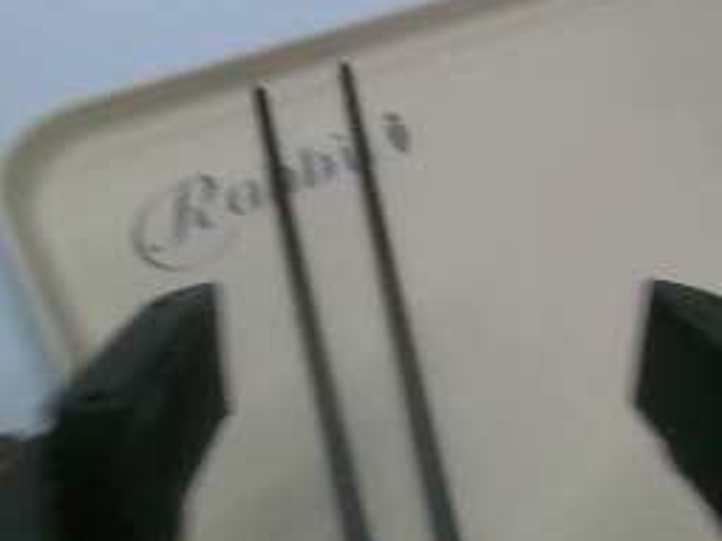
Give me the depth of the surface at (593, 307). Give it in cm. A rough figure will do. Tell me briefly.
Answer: In this image, the depth of the surface at (593, 307) is roughly 18 cm.
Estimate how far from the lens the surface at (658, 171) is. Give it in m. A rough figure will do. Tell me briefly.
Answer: The surface at (658, 171) lies at roughly 0.22 m from the camera.
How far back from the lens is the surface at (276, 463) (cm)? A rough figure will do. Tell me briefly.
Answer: Seen from the camera, the surface at (276, 463) lies at a depth of 15 cm.
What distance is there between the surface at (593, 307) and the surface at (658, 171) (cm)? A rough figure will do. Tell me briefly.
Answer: From the surface at (593, 307) to the surface at (658, 171) it is 7 cm.
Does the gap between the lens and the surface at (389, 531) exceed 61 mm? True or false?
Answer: true
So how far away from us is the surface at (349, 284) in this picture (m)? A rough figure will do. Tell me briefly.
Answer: The surface at (349, 284) lies at roughly 0.18 m from the camera.
